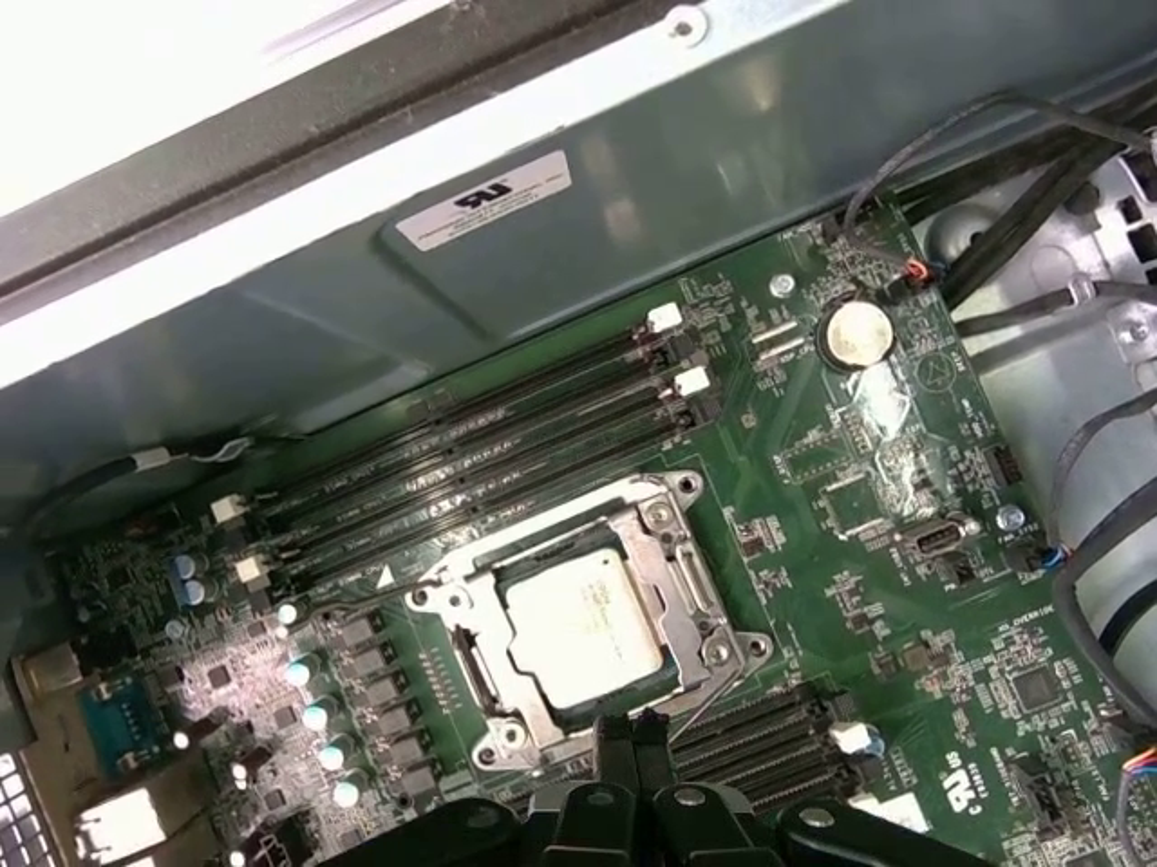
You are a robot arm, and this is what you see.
To grasp the cpu at <583, 624>, the gripper must open about 4 centimetres.
The cover at <709, 605> appears at a camera distance of 22 centimetres.
The depth at the cpu at <583, 624> is 22 centimetres.
